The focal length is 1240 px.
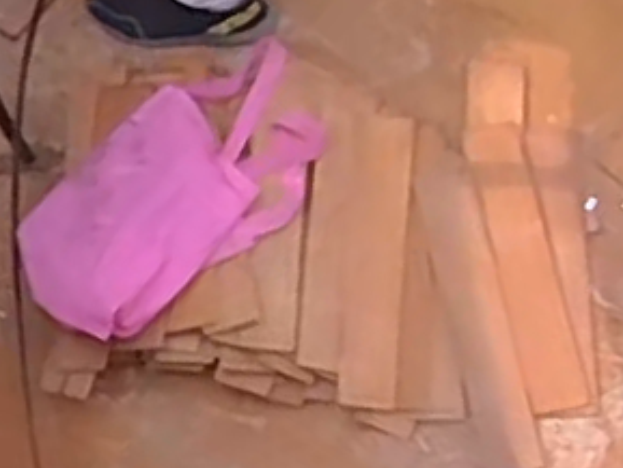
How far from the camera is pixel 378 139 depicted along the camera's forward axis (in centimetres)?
165.6

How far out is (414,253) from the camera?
1.609 metres

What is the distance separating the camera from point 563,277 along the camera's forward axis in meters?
1.639

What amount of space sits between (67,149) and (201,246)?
26.8 cm

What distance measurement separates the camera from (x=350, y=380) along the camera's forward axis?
153.9 cm

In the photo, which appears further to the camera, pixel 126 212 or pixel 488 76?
pixel 488 76

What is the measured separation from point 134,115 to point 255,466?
0.472m

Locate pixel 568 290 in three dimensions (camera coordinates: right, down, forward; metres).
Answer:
(0.336, 0.073, 1.632)

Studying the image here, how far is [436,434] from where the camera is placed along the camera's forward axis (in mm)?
1539

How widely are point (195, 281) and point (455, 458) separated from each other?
38.4cm

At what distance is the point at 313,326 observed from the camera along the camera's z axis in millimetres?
1541

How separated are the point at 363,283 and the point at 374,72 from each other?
0.329 meters

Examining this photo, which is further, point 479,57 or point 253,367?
point 479,57

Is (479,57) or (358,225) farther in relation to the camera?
(479,57)

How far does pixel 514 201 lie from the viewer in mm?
1675

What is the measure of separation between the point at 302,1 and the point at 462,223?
396mm

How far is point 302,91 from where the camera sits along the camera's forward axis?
164.9cm

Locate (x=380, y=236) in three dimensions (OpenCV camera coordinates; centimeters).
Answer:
(8.9, 0.2, 159.8)

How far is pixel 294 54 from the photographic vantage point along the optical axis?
168.8 centimetres

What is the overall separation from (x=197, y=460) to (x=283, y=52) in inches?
21.54

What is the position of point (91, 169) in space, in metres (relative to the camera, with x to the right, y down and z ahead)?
(-0.275, -0.081, 1.554)
